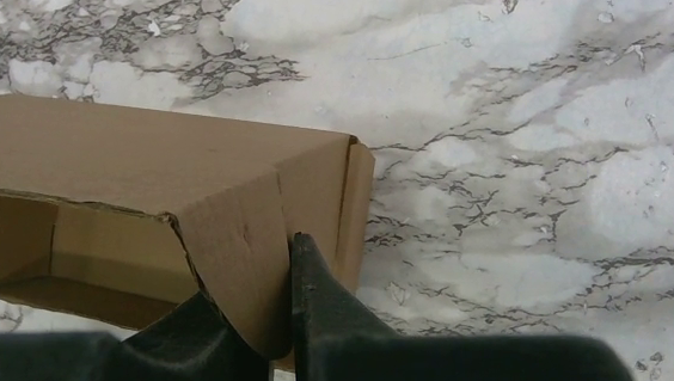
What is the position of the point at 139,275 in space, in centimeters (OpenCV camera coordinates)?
(-10.0, 4.3, 25.6)

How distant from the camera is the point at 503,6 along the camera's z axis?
9.64 inches

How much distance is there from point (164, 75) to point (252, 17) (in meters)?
0.059

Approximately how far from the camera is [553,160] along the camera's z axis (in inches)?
9.44

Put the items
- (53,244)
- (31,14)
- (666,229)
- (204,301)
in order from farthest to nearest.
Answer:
(31,14) > (53,244) > (666,229) > (204,301)

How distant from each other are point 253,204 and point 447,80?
0.163m

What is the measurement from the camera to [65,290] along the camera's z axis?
9.92 inches

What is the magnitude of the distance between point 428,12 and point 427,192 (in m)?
0.087

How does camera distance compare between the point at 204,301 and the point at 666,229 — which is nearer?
the point at 204,301

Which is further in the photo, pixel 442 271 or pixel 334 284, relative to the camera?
pixel 442 271

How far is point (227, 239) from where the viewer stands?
0.101 m

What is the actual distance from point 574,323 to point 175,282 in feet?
0.615

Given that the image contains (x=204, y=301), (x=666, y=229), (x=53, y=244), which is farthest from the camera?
(x=53, y=244)

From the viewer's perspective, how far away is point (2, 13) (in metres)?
0.300

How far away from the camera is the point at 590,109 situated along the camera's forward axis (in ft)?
0.778

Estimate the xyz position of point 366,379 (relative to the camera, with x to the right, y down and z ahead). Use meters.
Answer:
(0.002, 0.012, 0.033)

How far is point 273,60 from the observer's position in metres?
0.266

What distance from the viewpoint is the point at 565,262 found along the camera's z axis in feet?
0.781

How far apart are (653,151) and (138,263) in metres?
0.244

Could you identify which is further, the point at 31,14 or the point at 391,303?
the point at 31,14

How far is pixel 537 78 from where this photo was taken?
242mm

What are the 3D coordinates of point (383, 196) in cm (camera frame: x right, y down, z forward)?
(2.2, 0.3, 25.4)
